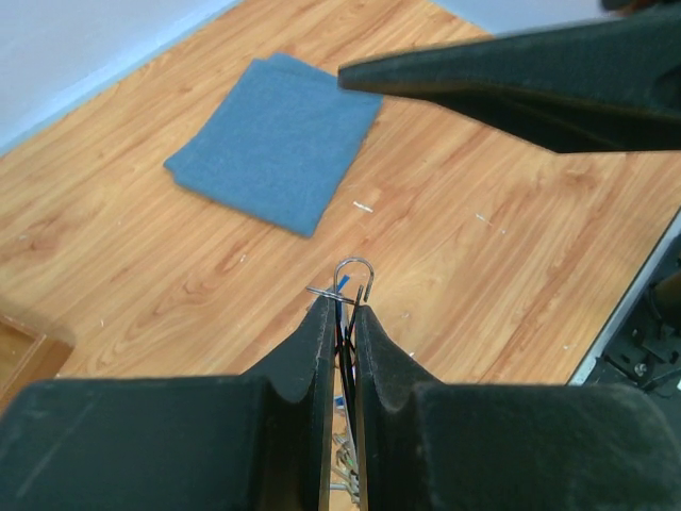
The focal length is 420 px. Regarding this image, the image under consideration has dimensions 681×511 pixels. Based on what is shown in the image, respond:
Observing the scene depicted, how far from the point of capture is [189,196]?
51.8cm

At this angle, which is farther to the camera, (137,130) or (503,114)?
(137,130)

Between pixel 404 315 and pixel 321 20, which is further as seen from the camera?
pixel 321 20

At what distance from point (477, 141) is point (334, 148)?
0.636 feet

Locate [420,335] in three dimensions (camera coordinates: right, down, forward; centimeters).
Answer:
(7.9, 8.2, 44.4)

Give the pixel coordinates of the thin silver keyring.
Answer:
(353, 261)

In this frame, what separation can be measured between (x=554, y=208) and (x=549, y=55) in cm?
48.3

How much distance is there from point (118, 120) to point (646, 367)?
27.97 inches

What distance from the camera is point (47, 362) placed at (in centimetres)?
40.7

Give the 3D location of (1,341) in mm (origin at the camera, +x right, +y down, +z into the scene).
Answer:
(-366, 87, 435)

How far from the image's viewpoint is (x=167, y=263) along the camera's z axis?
47.9cm

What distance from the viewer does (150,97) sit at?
23.18 inches

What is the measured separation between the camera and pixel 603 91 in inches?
3.07

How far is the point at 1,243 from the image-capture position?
1.607 feet

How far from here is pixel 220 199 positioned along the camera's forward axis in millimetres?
500

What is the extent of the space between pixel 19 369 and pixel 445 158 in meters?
0.52

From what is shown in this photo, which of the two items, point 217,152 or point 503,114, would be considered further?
point 217,152

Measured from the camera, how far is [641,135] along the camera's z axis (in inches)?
4.11
